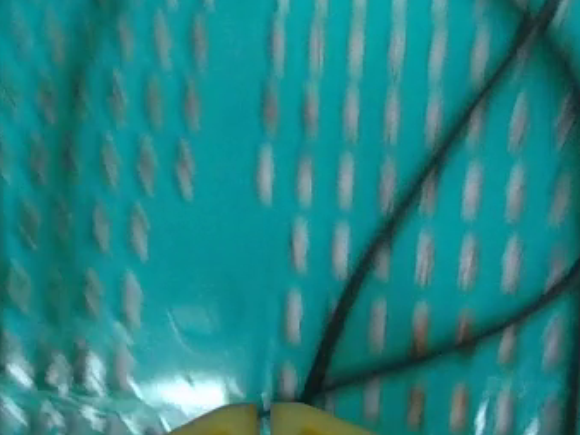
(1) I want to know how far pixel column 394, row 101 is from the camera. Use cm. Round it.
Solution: 15
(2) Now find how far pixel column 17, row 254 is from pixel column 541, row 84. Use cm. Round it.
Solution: 12
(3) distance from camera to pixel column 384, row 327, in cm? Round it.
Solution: 14
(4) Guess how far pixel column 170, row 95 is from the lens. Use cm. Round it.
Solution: 15
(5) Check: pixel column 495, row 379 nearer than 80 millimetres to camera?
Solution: No.
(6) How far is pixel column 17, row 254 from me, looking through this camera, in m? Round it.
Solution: 0.15
